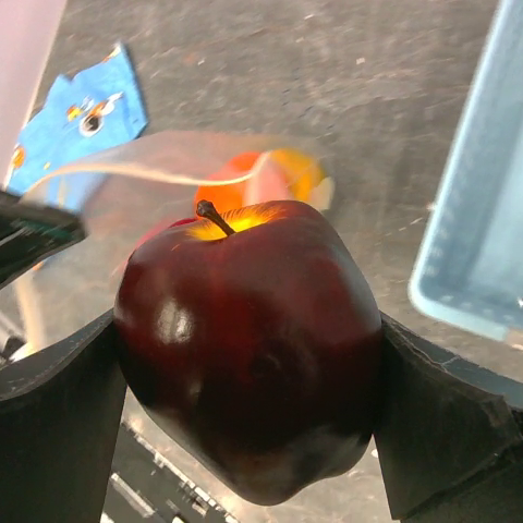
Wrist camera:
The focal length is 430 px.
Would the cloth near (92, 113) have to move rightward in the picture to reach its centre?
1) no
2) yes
2) yes
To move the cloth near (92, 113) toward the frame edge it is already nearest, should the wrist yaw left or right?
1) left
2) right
2) right
